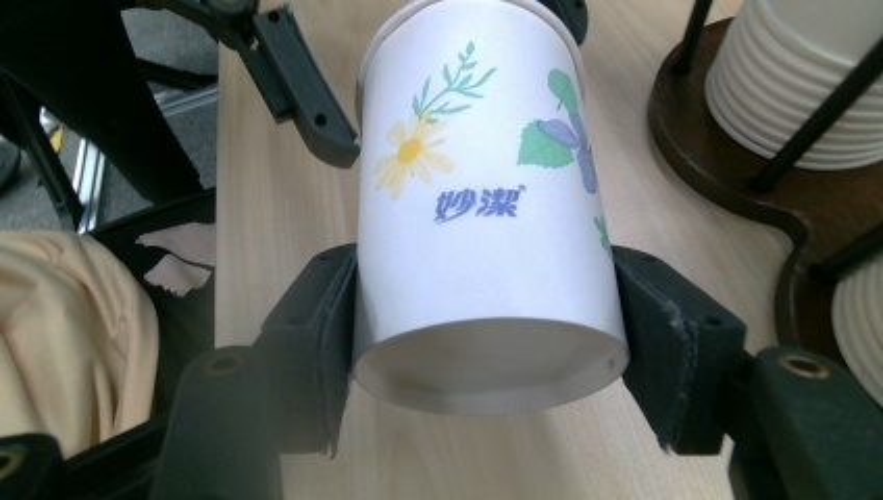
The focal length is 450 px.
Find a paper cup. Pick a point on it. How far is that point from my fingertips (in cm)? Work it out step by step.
Where the fingertips would meet: pixel (476, 275), depth ≈ 11.2 cm
Paper cup: pixel (492, 338), depth ≈ 7.1 cm
Ahead = object depth − fingertip depth = 7.1 − 11.2 = -4.1 cm
Right of the fingertips ≈ -0.1 cm
Down from the fingertips ≈ 0.8 cm
Straight-line distance = √(ahead² + right² + down²) = √((-4.1)² + (-0.1)² + 0.8²) = 4.2 cm
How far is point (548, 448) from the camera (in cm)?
15.0
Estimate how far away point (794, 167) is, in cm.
16.7
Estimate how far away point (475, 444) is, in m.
0.154
